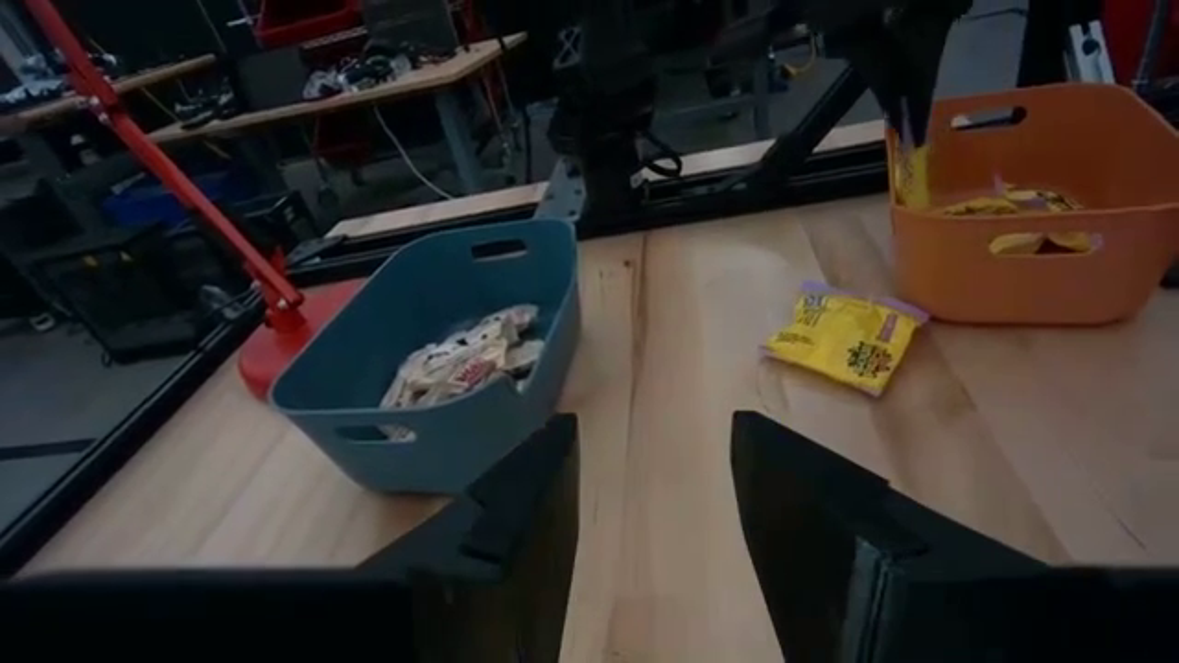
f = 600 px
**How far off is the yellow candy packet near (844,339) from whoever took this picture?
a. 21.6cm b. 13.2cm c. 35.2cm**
c. 35.2cm

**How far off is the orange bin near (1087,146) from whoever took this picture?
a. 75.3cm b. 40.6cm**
b. 40.6cm

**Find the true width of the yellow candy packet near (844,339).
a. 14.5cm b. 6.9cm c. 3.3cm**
b. 6.9cm

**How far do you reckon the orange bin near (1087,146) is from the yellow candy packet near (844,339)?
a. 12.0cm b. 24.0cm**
b. 24.0cm

